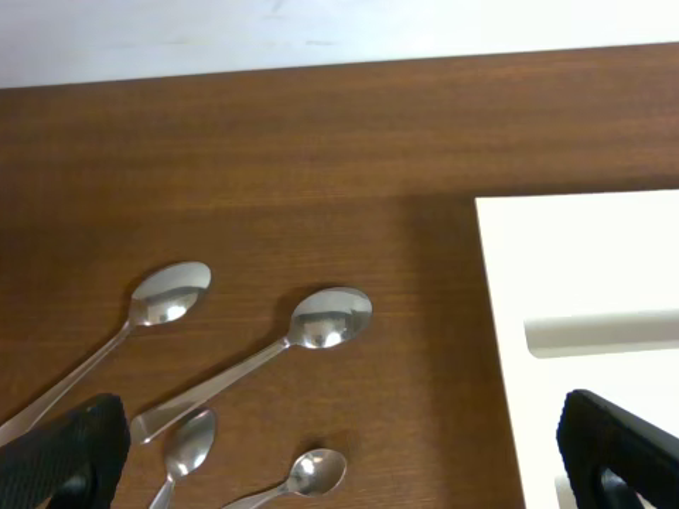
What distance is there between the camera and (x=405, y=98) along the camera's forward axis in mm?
424

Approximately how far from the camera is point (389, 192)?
0.38 metres

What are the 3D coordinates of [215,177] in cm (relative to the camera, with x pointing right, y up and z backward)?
(-10.5, 6.6, -39.3)

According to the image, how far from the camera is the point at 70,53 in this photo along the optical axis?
1.354 ft

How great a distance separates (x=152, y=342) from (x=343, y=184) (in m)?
0.19

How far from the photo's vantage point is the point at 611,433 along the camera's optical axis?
0.252ft

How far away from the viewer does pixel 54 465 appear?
73mm

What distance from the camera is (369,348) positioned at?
332 mm

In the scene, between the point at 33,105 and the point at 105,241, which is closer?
the point at 105,241

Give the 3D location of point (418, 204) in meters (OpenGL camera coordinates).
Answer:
(0.065, 0.041, -0.379)

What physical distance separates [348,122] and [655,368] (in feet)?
0.98

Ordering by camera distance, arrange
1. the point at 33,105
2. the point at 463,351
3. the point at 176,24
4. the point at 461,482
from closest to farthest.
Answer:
1. the point at 461,482
2. the point at 463,351
3. the point at 176,24
4. the point at 33,105

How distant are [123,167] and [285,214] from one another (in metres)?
0.15

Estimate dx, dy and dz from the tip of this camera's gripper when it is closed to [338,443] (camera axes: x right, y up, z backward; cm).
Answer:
(-0.1, -9.3, -21.2)

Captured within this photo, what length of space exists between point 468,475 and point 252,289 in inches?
7.85

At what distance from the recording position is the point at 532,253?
0.34m

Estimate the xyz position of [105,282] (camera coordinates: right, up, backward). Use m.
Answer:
(-0.181, -0.021, -0.357)

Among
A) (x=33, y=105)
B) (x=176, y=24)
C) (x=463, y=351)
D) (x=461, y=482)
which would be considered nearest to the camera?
(x=461, y=482)

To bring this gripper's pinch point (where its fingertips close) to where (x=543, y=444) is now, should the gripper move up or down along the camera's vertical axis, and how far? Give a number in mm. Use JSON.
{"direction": "down", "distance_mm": 74}

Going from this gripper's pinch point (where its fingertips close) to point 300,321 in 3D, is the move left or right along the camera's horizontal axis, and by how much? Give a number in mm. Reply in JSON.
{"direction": "left", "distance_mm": 28}

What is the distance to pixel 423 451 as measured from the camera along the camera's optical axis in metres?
0.30

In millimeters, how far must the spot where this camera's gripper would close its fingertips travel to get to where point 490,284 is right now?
220

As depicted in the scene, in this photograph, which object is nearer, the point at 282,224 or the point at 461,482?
the point at 461,482

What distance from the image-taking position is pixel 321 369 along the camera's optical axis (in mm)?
327

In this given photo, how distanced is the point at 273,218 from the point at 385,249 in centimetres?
9.4

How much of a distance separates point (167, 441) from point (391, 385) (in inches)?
6.13

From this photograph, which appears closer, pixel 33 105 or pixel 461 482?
pixel 461 482
